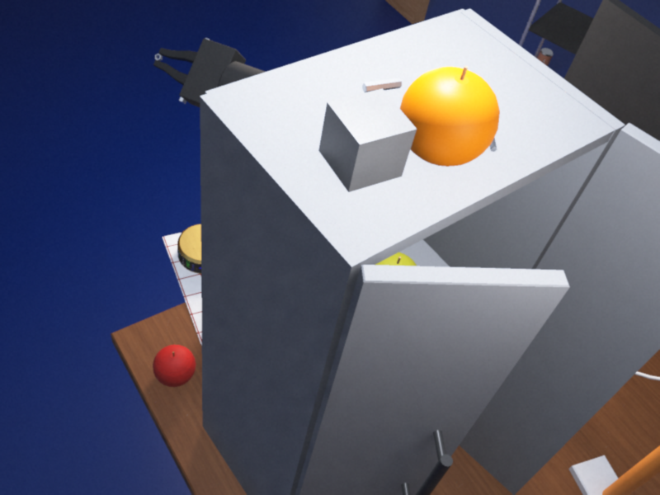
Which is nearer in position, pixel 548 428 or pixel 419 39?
pixel 419 39

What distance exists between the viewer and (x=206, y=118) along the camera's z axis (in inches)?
20.26

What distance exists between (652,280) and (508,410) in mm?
309

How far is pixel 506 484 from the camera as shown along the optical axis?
0.945m

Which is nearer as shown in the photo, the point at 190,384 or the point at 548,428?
the point at 548,428

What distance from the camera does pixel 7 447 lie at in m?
1.542

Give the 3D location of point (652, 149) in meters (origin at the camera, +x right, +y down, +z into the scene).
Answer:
(0.261, -0.079, 0.549)

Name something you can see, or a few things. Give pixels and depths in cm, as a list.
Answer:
- block (365, 139): 43.6 cm

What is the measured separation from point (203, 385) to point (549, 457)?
442mm

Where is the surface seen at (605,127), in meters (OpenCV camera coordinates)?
(0.226, -0.099, 0.556)

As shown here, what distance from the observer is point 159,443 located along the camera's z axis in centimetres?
159.8

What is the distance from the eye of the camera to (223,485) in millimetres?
903

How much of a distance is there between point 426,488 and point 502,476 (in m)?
0.367

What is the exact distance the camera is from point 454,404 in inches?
22.27

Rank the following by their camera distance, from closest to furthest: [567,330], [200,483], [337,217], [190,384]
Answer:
[337,217]
[567,330]
[200,483]
[190,384]

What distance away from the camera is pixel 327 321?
485mm

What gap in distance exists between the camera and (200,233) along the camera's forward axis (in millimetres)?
1122

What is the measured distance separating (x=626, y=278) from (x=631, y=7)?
315.1cm
